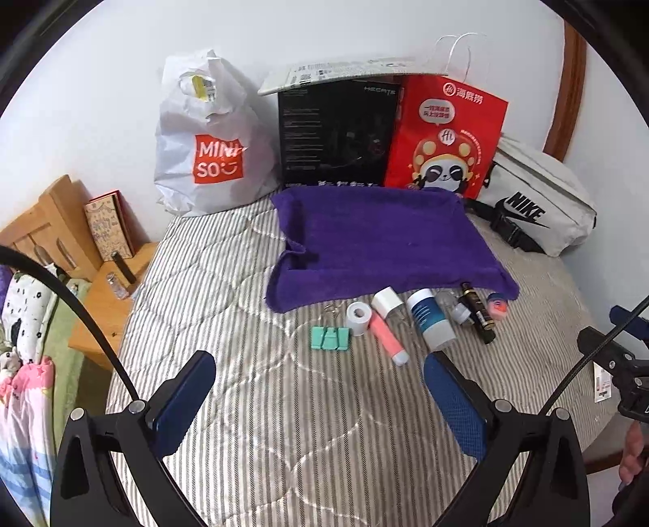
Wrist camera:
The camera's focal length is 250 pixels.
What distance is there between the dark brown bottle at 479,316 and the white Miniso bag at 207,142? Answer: 47.7 cm
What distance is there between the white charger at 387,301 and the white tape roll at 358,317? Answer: 4.2 cm
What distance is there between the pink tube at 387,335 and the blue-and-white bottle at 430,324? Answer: 5.2 cm
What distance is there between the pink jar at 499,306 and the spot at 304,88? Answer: 45.8 cm
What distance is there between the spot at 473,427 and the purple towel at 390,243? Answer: 34.7 cm
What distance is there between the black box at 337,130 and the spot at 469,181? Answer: 30.5 cm
